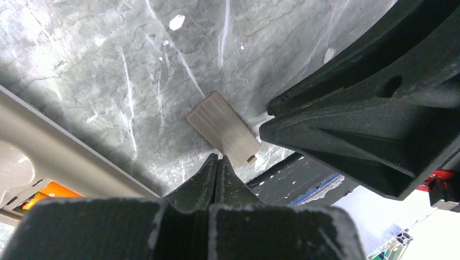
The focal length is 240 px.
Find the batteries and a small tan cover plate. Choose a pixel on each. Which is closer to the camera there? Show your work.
Batteries: pixel (52, 190), depth ~ 10.3 cm
Small tan cover plate: pixel (222, 129), depth ~ 14.8 cm
Compare the depths: 10.3 < 14.8
Closer to the camera: batteries
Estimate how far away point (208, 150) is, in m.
0.16
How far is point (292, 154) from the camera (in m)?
0.20
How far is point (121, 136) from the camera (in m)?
0.13
